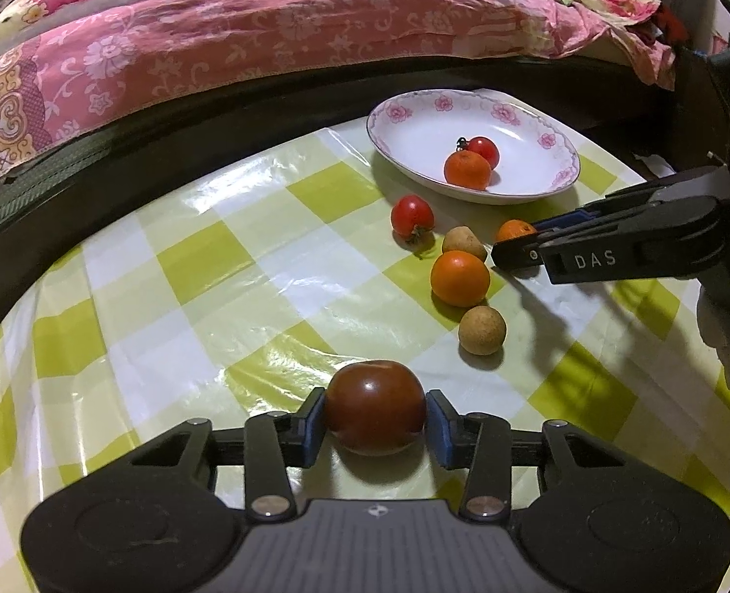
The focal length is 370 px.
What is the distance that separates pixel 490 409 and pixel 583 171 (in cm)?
27.7

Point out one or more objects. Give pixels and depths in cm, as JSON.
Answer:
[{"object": "round tan fruit", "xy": [481, 329], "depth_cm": 17.6}, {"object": "dark red-brown tomato", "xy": [374, 405], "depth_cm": 12.4}]

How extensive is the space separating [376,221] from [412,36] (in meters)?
0.241

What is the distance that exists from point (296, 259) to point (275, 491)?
0.587 ft

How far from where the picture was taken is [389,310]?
0.677 feet

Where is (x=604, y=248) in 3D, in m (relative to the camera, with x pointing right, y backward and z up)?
(0.095, -0.123, 0.020)

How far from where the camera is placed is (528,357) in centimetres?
18.6

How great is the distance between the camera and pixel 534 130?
304 millimetres

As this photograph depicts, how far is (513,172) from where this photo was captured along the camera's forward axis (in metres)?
0.287

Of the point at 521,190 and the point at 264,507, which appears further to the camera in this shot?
the point at 521,190

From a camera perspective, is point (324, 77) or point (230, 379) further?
point (324, 77)

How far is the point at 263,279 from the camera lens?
0.219m

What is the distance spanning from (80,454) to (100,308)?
0.103 meters

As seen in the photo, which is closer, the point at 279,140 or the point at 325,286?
the point at 325,286

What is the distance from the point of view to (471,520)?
5.6cm

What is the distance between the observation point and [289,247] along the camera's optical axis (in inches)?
9.32

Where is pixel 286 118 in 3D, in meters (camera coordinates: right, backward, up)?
(-0.072, -0.299, 0.162)

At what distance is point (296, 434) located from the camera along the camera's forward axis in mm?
105
